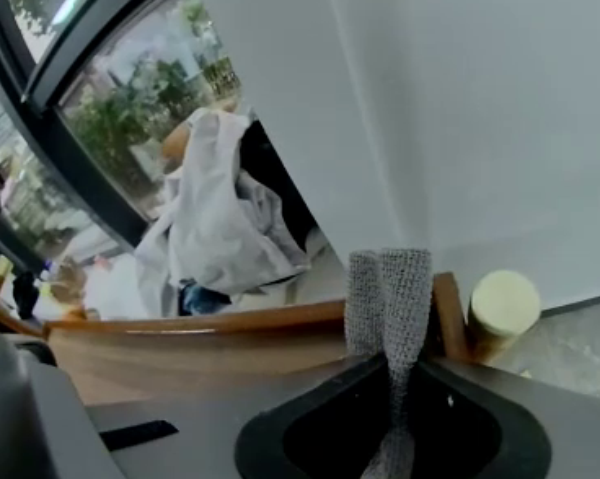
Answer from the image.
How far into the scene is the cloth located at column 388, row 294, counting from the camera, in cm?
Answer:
9.6 centimetres
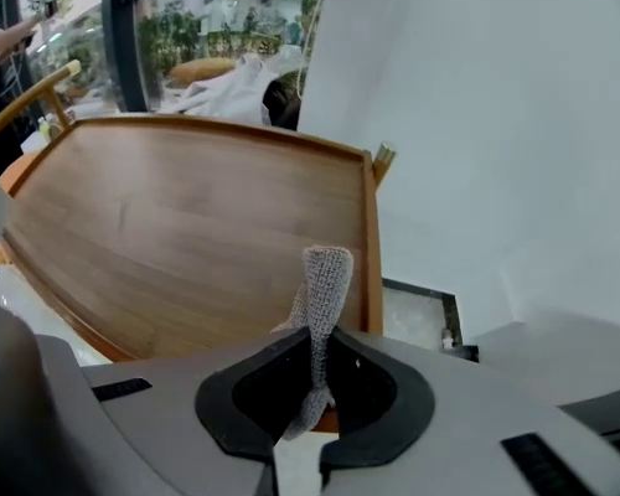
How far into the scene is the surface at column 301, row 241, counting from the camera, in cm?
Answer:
16.3 centimetres
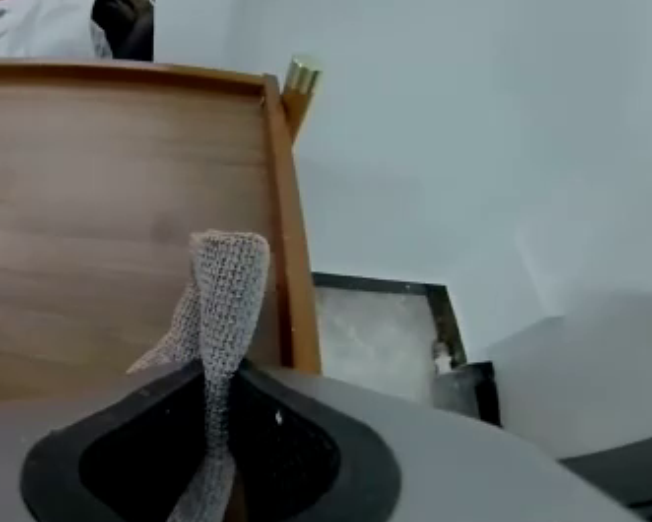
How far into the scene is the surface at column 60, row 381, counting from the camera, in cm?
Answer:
8.4 centimetres
